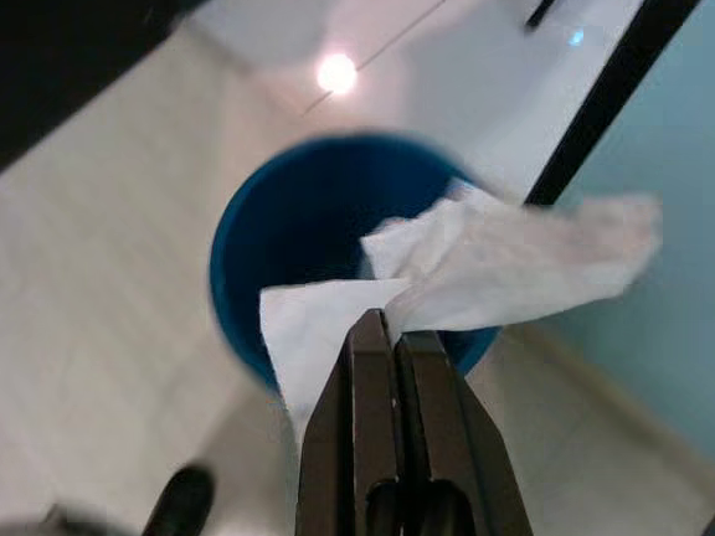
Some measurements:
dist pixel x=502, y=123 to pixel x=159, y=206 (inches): 23.6
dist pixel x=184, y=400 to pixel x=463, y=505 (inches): 28.8
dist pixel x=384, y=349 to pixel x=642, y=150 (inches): 13.7
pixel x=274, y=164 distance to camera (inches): 19.9
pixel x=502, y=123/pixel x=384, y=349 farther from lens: pixel x=502, y=123
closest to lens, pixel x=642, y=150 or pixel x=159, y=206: pixel x=642, y=150
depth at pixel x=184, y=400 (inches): 28.6
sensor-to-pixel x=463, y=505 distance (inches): 2.6
